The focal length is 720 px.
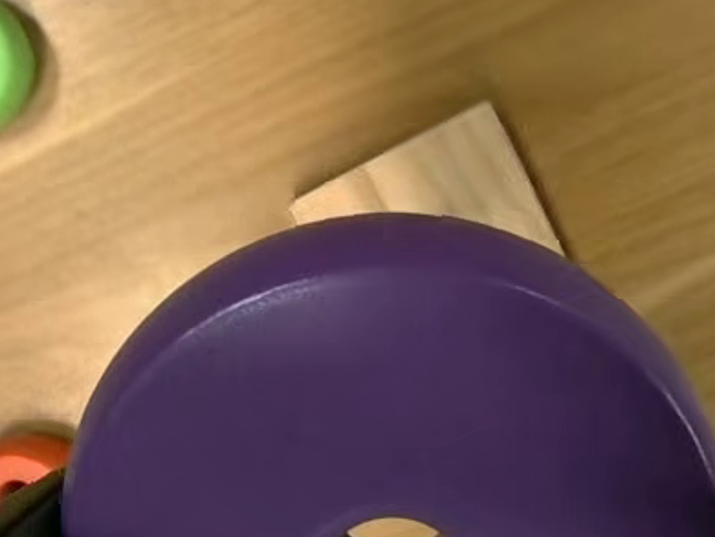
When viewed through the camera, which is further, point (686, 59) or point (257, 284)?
point (686, 59)

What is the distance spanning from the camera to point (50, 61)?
271 mm

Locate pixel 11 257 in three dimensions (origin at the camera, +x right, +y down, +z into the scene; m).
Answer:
(-0.134, -0.004, 0.284)

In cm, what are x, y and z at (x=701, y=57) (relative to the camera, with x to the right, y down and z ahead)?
(13.5, -8.3, 27.4)

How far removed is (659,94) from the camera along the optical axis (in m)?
0.28

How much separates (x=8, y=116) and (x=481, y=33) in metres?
0.18

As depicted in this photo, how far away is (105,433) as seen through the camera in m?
0.07

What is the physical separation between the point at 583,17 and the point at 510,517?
0.810ft

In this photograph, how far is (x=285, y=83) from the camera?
0.27 meters

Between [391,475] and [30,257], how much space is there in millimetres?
253

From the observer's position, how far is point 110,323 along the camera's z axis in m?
0.29

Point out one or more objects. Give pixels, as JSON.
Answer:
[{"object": "purple ring", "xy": [402, 380]}]

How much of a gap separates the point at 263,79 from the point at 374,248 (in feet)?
0.72

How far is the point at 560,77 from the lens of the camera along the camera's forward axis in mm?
275

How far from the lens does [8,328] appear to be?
0.29 metres

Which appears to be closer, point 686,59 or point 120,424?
point 120,424

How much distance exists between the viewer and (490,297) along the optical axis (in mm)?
65
